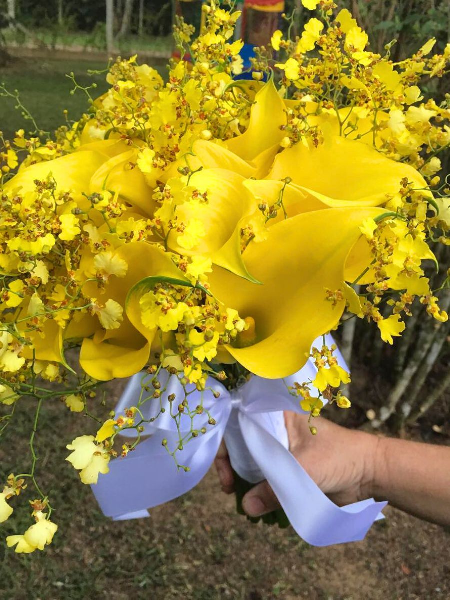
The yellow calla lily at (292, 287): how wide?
12.4 cm

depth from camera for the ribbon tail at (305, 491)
72.8 cm

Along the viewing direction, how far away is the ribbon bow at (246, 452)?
79.9 cm

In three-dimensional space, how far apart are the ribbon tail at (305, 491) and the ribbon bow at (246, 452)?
8.8 cm

